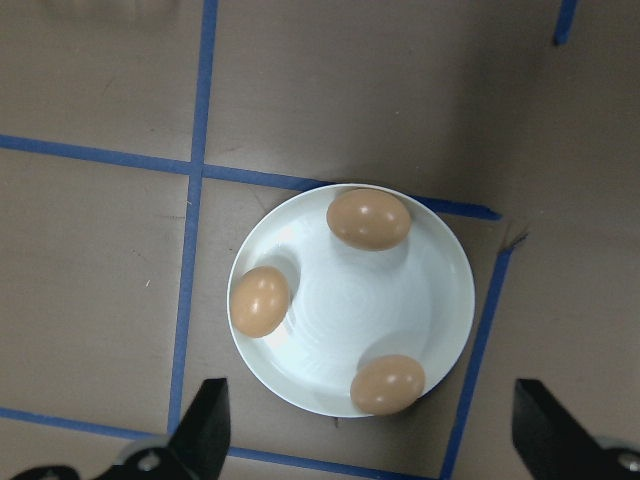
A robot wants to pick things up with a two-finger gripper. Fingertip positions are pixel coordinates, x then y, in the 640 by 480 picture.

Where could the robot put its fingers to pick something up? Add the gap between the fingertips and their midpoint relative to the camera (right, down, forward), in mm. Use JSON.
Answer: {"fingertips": [[253, 244], [272, 341]], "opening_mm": 79, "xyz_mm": [-47, 41, 351]}

